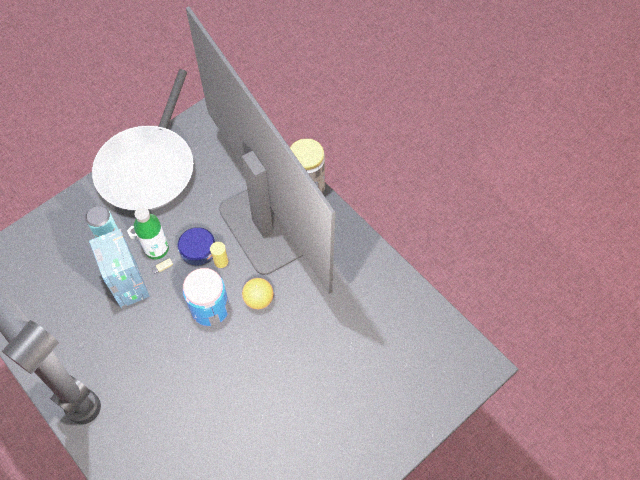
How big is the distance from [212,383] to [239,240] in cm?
34.0

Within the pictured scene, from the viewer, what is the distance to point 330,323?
1.645 m

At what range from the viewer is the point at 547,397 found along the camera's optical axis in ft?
8.064

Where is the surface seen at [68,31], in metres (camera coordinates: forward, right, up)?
(3.197, -1.078, 0.893)

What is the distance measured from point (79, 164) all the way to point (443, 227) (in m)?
1.412

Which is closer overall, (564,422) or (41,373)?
(41,373)

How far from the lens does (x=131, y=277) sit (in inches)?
61.71

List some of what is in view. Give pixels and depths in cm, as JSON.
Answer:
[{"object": "bottle", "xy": [150, 234], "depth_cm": 161.6}, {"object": "box", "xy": [119, 268], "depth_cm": 152.9}]

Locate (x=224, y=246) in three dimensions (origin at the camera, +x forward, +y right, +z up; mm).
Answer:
(1660, -212, -14)

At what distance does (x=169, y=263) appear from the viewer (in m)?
1.704

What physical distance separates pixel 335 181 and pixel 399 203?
0.848 feet

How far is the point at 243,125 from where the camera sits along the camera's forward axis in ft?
4.900

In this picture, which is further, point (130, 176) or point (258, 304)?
point (130, 176)

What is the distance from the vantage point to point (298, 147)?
5.519 feet

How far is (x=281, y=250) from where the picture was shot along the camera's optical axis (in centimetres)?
171.8

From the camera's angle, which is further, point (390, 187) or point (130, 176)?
point (390, 187)

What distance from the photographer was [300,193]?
1.354 meters

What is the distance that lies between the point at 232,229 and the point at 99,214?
0.992 ft
